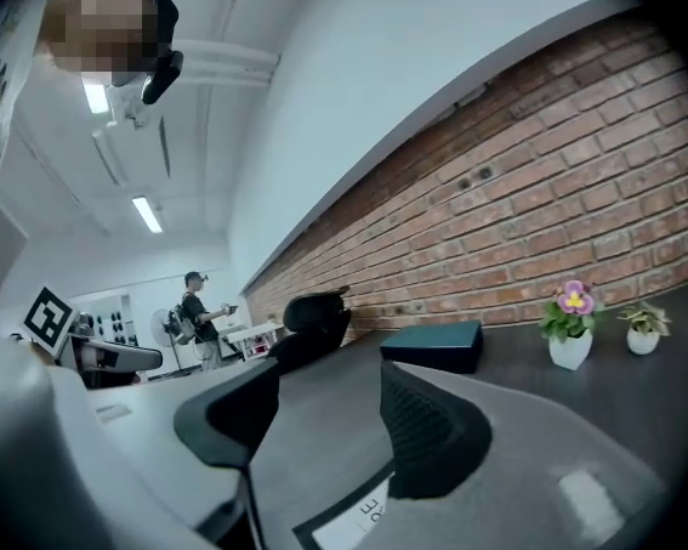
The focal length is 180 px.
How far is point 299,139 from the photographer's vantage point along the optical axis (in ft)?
2.687

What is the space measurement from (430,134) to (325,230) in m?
0.680

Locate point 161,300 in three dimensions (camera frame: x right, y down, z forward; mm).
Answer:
(-3388, 505, 2520)

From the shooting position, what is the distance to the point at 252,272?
2.039 meters

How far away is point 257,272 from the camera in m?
1.981

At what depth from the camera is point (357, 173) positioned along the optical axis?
0.654m

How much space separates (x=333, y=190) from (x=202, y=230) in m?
3.930

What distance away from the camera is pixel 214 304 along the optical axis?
3.111m

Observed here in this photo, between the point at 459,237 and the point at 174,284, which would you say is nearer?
the point at 459,237

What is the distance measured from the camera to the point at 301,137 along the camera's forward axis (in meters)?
0.802

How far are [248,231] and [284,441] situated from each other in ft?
6.742

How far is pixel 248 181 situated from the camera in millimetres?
1640

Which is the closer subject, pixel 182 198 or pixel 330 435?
pixel 330 435

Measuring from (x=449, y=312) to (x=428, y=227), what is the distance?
0.957 ft

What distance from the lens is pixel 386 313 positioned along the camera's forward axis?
78.9 centimetres

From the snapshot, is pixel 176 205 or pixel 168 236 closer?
pixel 176 205

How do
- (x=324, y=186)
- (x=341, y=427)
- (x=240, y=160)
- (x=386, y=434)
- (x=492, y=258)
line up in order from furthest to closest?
1. (x=240, y=160)
2. (x=324, y=186)
3. (x=492, y=258)
4. (x=341, y=427)
5. (x=386, y=434)

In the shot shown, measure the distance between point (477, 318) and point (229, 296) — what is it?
3.920 m

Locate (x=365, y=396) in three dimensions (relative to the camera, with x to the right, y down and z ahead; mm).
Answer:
(51, 266, 365)

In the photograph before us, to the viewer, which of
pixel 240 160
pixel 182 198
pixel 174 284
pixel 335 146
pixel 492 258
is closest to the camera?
pixel 492 258

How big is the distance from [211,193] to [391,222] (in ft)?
10.194

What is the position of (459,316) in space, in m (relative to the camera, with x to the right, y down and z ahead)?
(0.379, 0.135, 0.554)

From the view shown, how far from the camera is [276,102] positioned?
94.4cm
